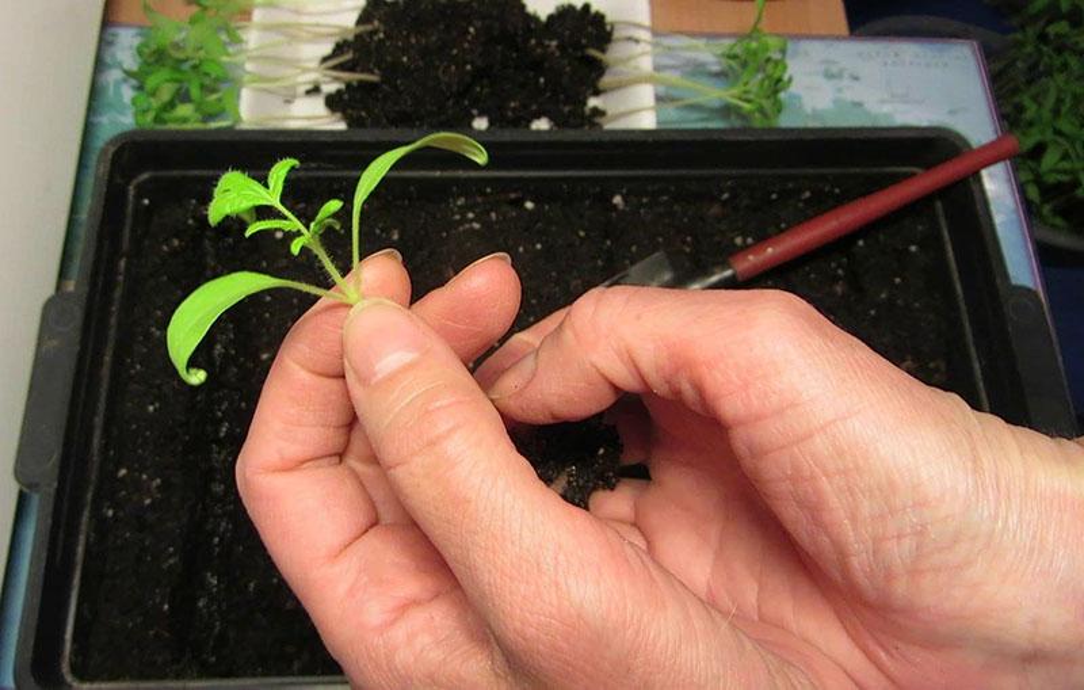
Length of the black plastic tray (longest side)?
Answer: 319 millimetres or so.
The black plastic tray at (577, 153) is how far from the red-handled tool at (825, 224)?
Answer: About 88 millimetres, straight-line.
